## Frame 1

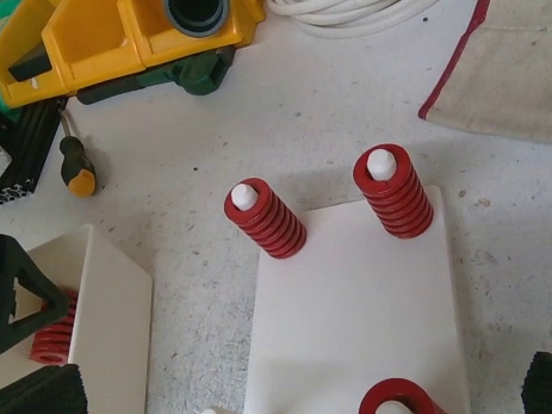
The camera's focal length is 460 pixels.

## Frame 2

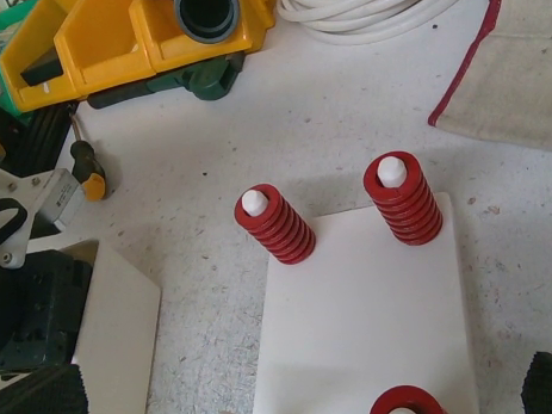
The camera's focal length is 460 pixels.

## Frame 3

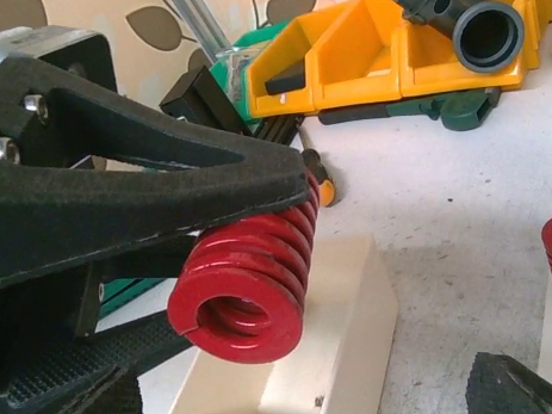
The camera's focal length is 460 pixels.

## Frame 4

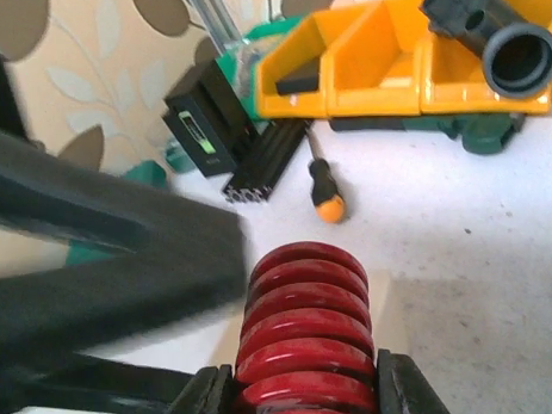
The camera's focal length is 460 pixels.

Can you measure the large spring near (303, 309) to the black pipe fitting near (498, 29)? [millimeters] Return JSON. {"answer_mm": 381}
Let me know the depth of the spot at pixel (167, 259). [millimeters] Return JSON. {"answer_mm": 73}
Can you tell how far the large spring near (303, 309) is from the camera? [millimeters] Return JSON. {"answer_mm": 93}
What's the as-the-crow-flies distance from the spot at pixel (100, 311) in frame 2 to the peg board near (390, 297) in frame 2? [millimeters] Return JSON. {"answer_mm": 175}
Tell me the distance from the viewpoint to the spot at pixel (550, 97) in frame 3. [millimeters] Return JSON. {"answer_mm": 409}
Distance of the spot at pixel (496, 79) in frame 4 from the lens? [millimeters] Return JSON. {"answer_mm": 390}
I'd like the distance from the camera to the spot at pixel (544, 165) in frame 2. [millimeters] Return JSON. {"answer_mm": 266}
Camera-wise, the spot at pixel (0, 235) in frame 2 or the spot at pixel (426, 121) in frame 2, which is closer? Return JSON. {"answer": "spot at pixel (0, 235) in frame 2"}
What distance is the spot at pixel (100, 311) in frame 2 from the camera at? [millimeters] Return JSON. {"answer_mm": 286}
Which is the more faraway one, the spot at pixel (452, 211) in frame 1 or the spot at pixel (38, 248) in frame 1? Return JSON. {"answer": "spot at pixel (38, 248) in frame 1"}
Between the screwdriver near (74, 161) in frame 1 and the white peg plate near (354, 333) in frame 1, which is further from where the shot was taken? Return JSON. {"answer": "screwdriver"}
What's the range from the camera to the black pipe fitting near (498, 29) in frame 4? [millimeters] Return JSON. {"answer_mm": 382}
